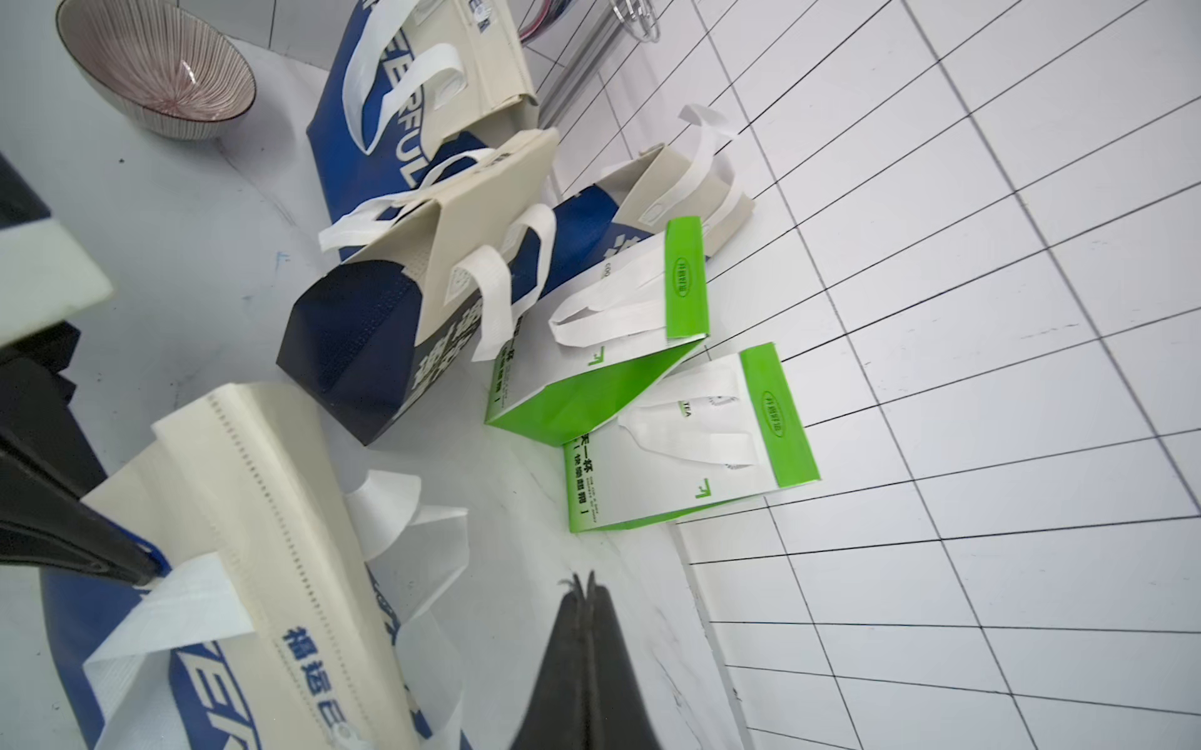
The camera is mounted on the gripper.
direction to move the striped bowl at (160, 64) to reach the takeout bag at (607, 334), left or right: right
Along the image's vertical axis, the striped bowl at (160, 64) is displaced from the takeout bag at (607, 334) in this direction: up.
